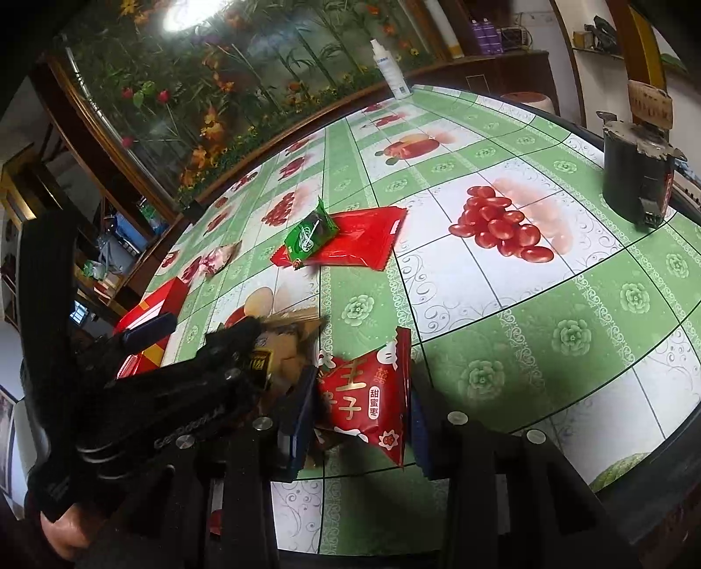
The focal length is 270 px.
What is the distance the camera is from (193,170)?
46.72 inches

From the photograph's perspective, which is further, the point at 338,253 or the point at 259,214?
the point at 259,214

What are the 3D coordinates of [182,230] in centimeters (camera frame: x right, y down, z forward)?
(-107.7, -43.4, 136.3)

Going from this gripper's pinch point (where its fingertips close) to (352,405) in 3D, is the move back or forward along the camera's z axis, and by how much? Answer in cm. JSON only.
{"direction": "back", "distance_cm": 3.7}

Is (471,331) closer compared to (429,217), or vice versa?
(471,331)

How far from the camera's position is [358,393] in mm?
94

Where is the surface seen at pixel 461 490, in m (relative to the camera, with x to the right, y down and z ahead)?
(0.024, 0.043, 0.047)

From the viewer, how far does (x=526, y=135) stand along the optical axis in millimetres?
203

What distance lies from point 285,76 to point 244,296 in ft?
4.439

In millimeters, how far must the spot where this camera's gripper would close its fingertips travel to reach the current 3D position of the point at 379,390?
39

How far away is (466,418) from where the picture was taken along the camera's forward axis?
7.4 cm

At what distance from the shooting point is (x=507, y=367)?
4.13 inches

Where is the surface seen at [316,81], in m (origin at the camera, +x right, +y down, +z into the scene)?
(-0.203, -1.107, 1.009)

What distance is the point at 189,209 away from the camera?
0.658 m

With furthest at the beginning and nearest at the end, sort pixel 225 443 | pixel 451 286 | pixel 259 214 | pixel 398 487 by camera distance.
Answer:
pixel 259 214 > pixel 451 286 > pixel 398 487 > pixel 225 443

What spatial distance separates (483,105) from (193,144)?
145.2cm

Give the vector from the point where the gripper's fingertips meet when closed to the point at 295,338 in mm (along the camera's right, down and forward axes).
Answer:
(-36, -15, 23)

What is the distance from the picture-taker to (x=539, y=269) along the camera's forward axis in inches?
4.84

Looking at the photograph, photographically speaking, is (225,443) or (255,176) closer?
(225,443)

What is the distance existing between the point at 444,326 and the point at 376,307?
45 mm

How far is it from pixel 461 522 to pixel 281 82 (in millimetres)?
1537

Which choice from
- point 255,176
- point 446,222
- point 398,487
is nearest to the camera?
point 398,487

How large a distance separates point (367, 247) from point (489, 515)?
16.9cm

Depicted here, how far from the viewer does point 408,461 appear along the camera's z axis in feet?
0.323

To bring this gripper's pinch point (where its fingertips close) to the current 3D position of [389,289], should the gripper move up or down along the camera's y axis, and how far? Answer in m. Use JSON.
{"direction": "up", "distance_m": 0.044}

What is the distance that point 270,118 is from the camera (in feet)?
3.654

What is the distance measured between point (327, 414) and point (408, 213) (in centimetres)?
16.4
